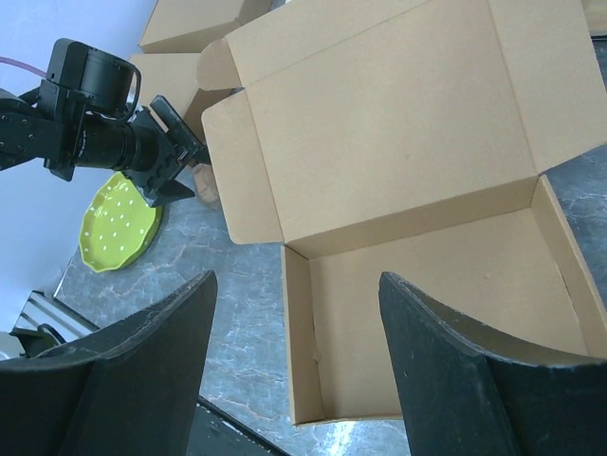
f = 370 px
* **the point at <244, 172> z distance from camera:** 41.1 cm
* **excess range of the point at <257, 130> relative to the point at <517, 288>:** 6.5 cm
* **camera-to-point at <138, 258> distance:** 60.9 cm
